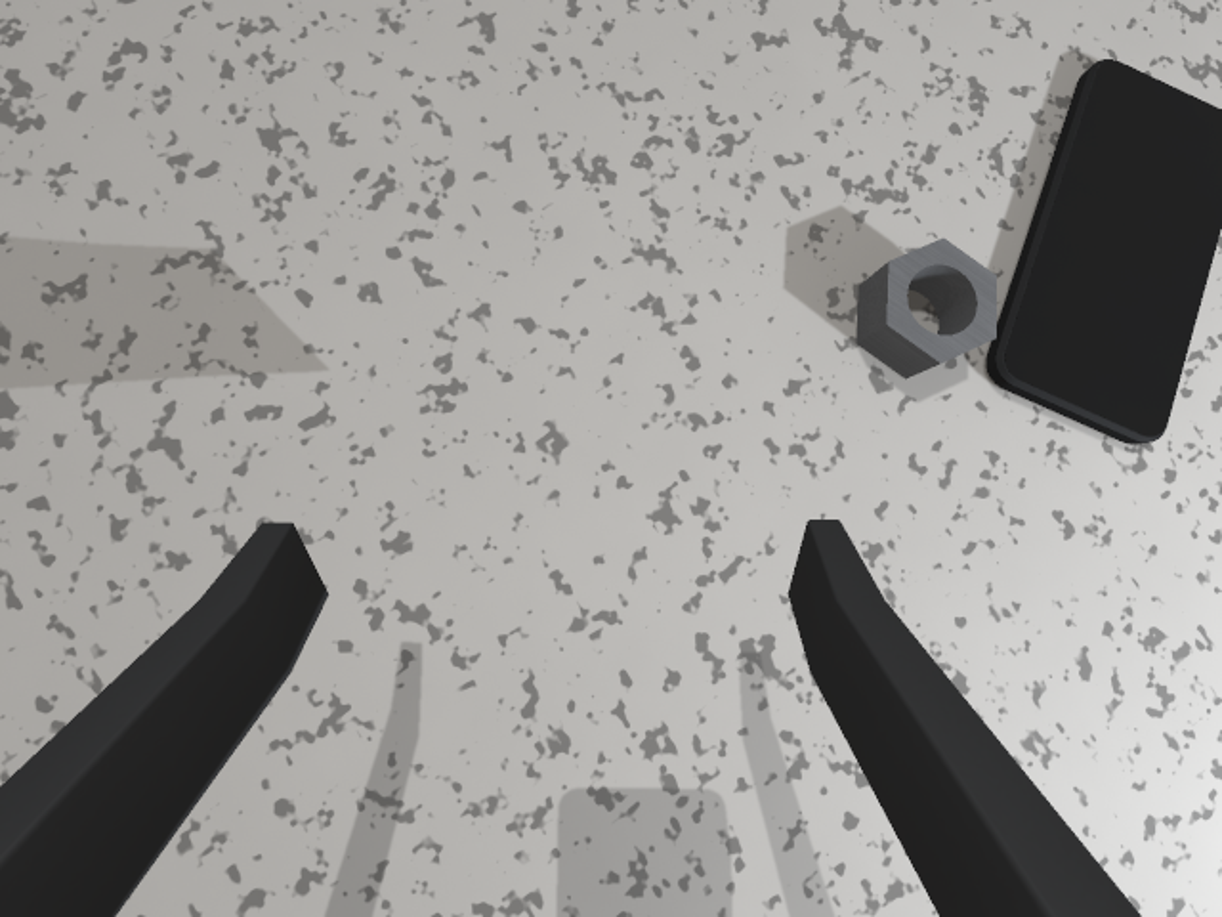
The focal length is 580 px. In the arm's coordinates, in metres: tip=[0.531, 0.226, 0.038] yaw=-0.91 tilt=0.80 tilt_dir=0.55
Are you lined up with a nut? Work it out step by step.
Nut: at (949, 297)
Going straight down, the gripper lands at: (555, 548)
Error right in the picture ~ 0.140 m
Error up in the picture ~ 0.089 m
Picture right, in the arm's axes = (cos(yaw), sin(yaw)) = (cos(-0.91), sin(-0.91)) = (0.614, -0.790)
Picture up, in the arm's axes = (-sin(yaw), cos(yaw)) = (0.790, 0.614)
Move = error right * picture right + error up * picture up = 0.140 * (0.614, -0.790) + 0.089 * (0.790, 0.614) = (0.156, -0.056) m
New position = tip + move = (0.531, 0.226) + (0.156, -0.056) = (0.687, 0.170) m
Length of the move = sqrt(0.156**2 + (-0.056)**2) = 0.166 m
Lined up (within 0.02 m)? 0.166 >= 0.02, so no
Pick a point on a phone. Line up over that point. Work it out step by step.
Phone: at (1116, 256)
Going straight down, the gripper lands at: (555, 548)
Error right in the picture ~ 0.207 m
Error up in the picture ~ 0.106 m
Picture right, in the arm's axes = (cos(yaw), sin(yaw)) = (cos(-0.91), sin(-0.91)) = (0.614, -0.790)
Picture up, in the arm's axes = (-sin(yaw), cos(yaw)) = (0.790, 0.614)
Move = error right * picture right + error up * picture up = 0.207 * (0.614, -0.790) + 0.106 * (0.790, 0.614) = (0.211, -0.098) m
New position = tip + move = (0.531, 0.226) + (0.211, -0.098) = (0.742, 0.128) m
Length of the move = sqrt(0.211**2 + (-0.098)**2) = 0.233 m
Lined up to begin with (within 0.02 m)? 0.233 >= 0.02, so no
